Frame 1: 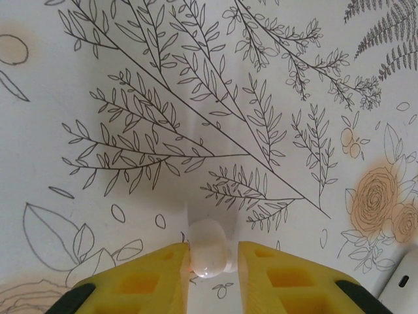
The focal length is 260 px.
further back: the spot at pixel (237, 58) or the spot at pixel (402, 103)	spot at pixel (402, 103)
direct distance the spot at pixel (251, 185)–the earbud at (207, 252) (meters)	0.033
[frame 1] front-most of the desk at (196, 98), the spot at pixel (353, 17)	desk at (196, 98)
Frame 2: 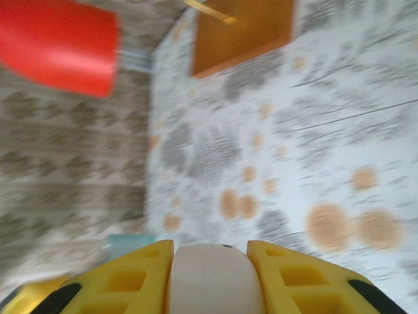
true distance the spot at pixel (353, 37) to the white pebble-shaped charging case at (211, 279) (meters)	0.232
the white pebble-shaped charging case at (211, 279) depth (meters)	0.067
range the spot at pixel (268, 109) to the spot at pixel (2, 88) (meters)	0.622
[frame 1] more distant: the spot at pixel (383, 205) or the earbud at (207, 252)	spot at pixel (383, 205)
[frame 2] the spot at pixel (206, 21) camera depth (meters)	0.407
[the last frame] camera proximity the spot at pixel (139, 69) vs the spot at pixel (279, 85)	spot at pixel (279, 85)
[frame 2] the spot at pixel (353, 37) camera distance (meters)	0.214
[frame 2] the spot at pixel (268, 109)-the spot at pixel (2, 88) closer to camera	spot at pixel (268, 109)
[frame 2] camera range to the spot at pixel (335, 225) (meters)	0.215
